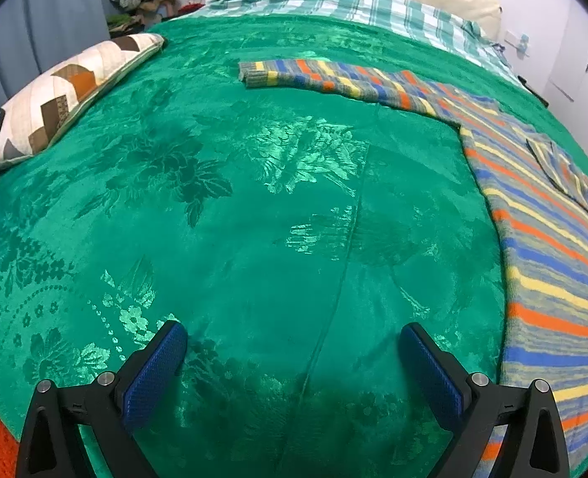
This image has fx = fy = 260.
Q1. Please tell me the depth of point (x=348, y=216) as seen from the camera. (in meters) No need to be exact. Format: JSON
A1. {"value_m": 0.13}

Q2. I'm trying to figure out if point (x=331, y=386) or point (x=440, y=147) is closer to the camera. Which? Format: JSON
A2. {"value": "point (x=331, y=386)"}

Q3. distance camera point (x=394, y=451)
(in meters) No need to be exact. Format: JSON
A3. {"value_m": 0.07}

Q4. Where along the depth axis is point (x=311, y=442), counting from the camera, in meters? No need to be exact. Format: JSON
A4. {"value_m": 0.07}

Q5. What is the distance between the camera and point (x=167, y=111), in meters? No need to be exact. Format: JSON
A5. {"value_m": 0.18}

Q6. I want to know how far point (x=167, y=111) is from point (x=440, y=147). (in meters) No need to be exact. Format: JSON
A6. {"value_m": 0.23}

